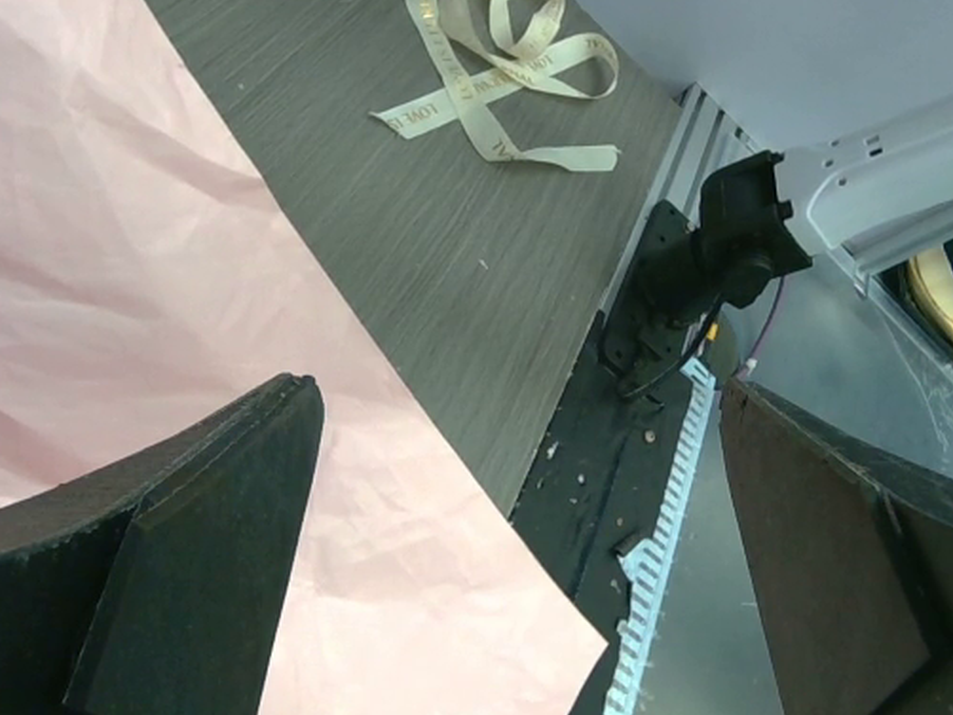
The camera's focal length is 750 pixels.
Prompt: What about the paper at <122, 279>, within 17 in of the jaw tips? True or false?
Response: True

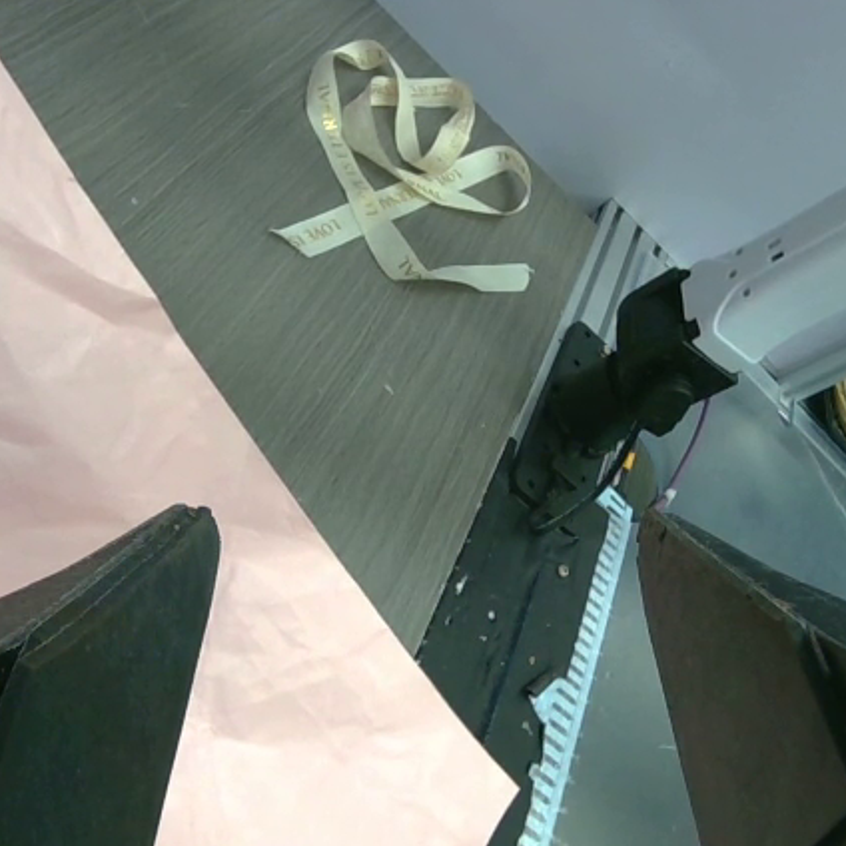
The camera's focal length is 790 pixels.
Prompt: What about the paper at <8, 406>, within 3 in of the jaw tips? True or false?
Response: False

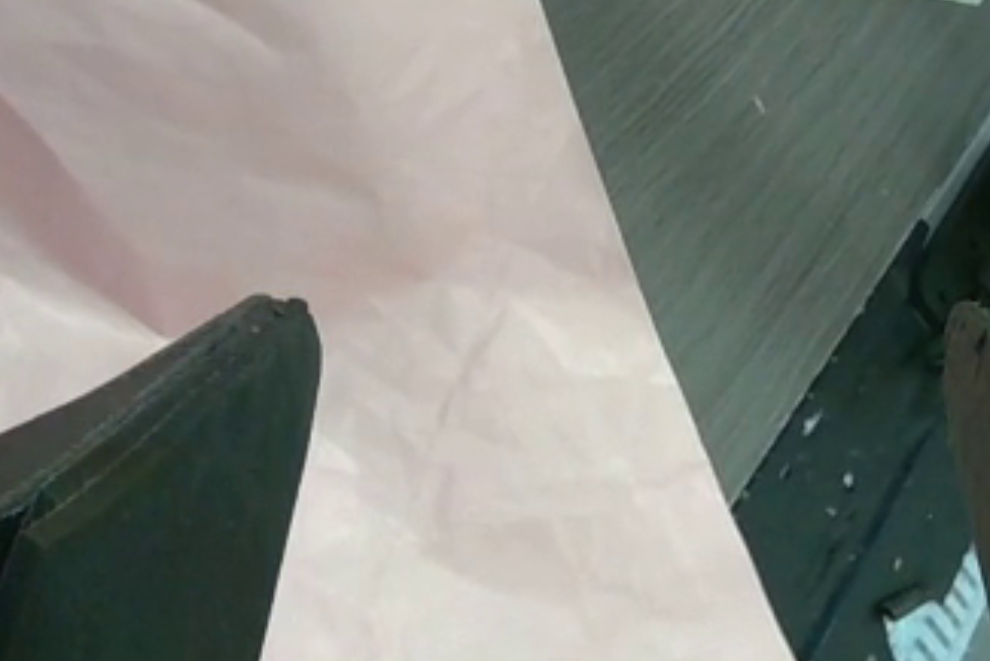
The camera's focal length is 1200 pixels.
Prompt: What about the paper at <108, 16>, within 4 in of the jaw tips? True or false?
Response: False

